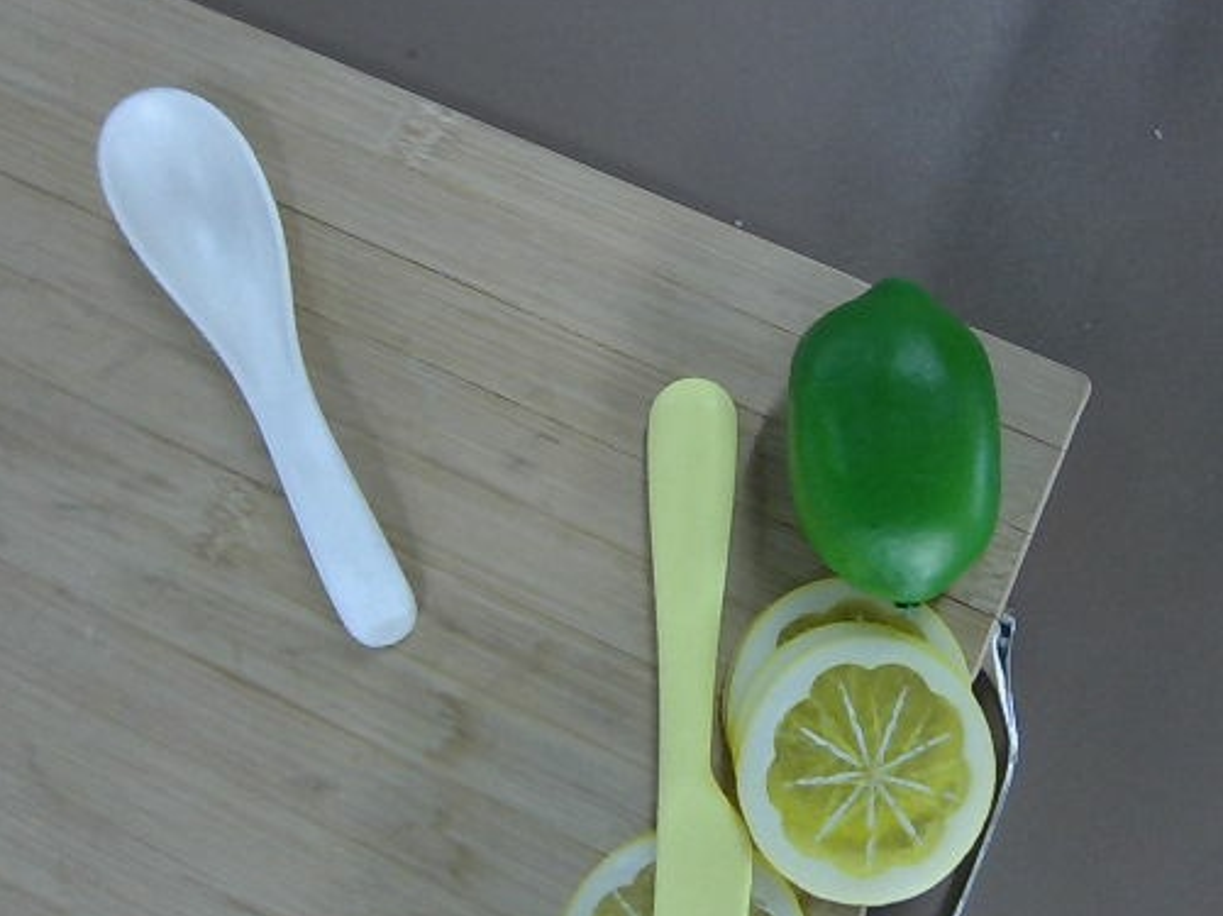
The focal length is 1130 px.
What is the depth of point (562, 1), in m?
0.321
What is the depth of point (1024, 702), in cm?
28.7
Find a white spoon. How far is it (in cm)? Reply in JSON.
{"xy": [184, 186], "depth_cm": 28.3}
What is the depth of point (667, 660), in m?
0.269
